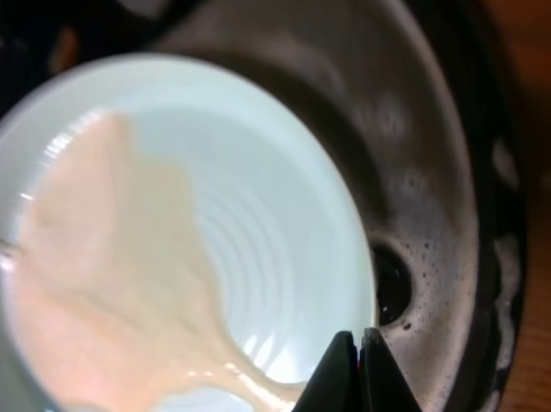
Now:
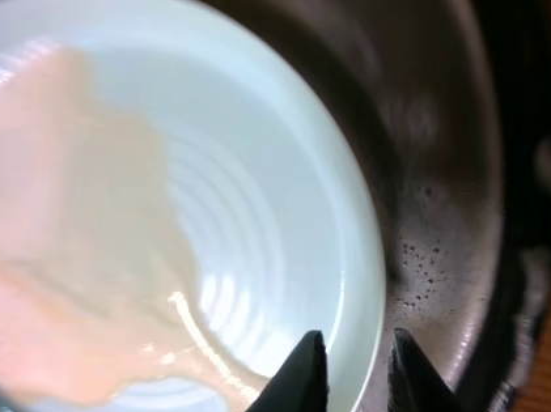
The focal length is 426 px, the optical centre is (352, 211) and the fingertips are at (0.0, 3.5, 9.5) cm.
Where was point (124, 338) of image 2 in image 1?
[163, 351]
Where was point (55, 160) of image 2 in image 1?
[112, 207]
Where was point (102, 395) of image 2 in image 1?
[143, 407]
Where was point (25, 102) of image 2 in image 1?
[85, 160]
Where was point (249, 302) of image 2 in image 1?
[264, 318]
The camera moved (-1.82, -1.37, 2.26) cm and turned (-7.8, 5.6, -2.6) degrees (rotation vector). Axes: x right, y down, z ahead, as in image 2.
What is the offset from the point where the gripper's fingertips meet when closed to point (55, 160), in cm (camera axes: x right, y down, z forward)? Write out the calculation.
Same point in image 1: (112, 207)
Lens distortion: small
Corrected for the turn = (112, 207) rotated by (7.8, -5.6, 2.6) degrees = (52, 134)
Shift in y = 134 - 160 = -26 px
Pixels from centre = 134 - 211 = -77 px
Depth = (focal length · move down - pixels from centre · move ahead) / shift = (426 · (-1.37) - (-77) · 2.26) / (-26) = (-583.62 - (-174.02)) / (-26) = -409.6 / (-26) = 15.8 cm
Right of the camera = (x - centre x) · depth / focal length = (55 - 352) · 15.8 / 426 = -11.0 cm
Down from the camera = (y - centre y) · depth / focal length = (160 - 211) · 15.8 / 426 = -1.9 cm
From the fingertips = (right, down, depth) - fingertips = (-11.0, -1.9, 15.8) - (0.0, 3.5, 9.5) = (-11.0, -5.4, 6.3) cm
Is that point where the fingertips would close? no
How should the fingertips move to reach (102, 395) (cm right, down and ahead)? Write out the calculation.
Same point in image 1: (143, 407)
Lens distortion: small
Corrected for the turn = (143, 407) rotated by (7.8, -5.6, 2.6) degrees = (93, 339)
Shift in y = 339 - 395 = -56 px
Pixels from centre = 339 - 211 = 128 px
Depth = (focal length · move down - pixels from centre · move ahead) / shift = (426 · (-1.37) - 128 · 2.26) / (-56) = (-583.62 - 289.28) / (-56) = -872.9 / (-56) = 15.6 cm
Right of the camera = (x - centre x) · depth / focal length = (102 - 352) · 15.6 / 426 = -9.2 cm
Down from the camera = (y - centre y) · depth / focal length = (395 - 211) · 15.6 / 426 = 6.7 cm
From the fingertips = (right, down, depth) - fingertips = (-9.2, 6.7, 15.6) - (0.0, 3.5, 9.5) = (-9.2, 3.2, 6.1) cm
Is that point where the fingertips would close? no
